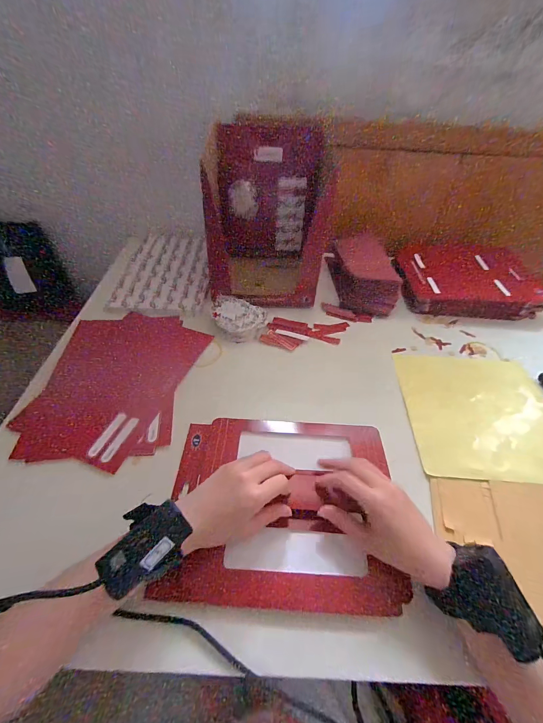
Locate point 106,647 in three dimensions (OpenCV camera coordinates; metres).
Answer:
(-0.149, 0.258, 0.276)

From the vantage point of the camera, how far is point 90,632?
0.273 meters

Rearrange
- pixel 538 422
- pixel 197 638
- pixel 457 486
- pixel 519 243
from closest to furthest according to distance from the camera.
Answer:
pixel 197 638 → pixel 457 486 → pixel 538 422 → pixel 519 243

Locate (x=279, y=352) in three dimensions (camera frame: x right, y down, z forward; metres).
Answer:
(0.014, -0.016, 0.516)

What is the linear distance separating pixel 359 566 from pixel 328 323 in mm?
390

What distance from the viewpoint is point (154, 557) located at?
9.34 inches

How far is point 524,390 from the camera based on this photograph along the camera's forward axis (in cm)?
49.9

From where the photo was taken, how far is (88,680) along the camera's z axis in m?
0.261

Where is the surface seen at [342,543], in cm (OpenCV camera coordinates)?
(7.5, 19.3, 32.4)

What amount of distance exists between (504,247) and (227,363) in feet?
1.997

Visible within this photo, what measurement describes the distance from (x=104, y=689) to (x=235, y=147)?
76.9cm

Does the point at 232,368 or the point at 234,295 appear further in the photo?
the point at 234,295

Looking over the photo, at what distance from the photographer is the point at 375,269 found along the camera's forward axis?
0.640 m

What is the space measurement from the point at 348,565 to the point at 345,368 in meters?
0.279

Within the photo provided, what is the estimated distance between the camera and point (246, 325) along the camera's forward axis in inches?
20.43

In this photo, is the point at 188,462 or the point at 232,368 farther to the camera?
the point at 232,368

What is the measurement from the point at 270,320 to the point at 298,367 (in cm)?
12.0

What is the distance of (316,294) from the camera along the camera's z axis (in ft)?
2.079

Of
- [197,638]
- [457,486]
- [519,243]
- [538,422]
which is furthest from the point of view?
[519,243]

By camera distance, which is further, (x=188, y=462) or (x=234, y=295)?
(x=234, y=295)

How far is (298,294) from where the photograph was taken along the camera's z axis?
618 mm

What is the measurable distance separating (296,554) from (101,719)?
0.680 feet

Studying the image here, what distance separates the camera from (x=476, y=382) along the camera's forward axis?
20.16 inches
